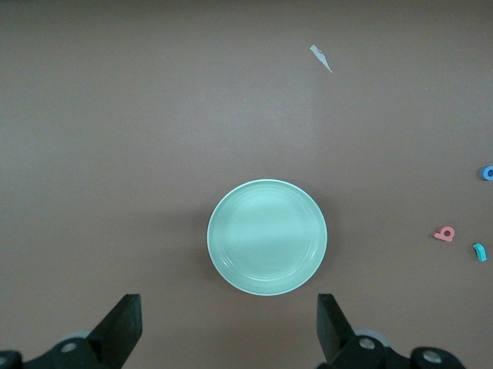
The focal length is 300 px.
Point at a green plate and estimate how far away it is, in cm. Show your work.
Location: (267, 230)
Endpoints: (225, 278), (308, 195)
Size in pixels = √((308 - 225)² + (278 - 195)²) = 117 px
True size ≈ 19.5 cm
Depth = focal length · true size / size in pixels = 300 · 19.5 / 117 = 50.0 cm
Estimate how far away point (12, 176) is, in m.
0.51
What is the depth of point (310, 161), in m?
0.50
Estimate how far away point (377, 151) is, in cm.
49.9
